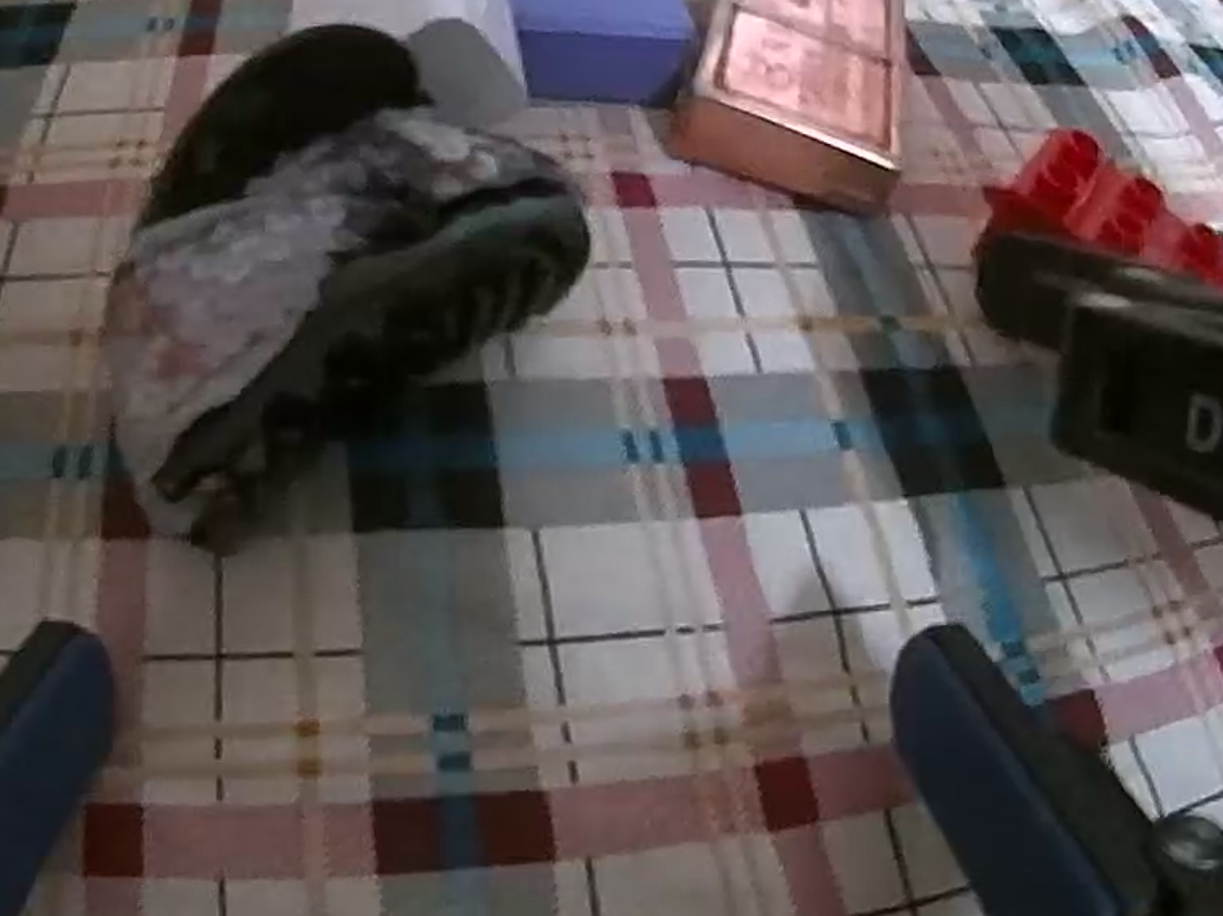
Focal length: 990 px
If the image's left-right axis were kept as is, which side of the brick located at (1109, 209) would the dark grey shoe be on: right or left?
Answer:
left
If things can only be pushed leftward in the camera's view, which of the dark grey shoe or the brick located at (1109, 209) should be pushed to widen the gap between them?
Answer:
the dark grey shoe
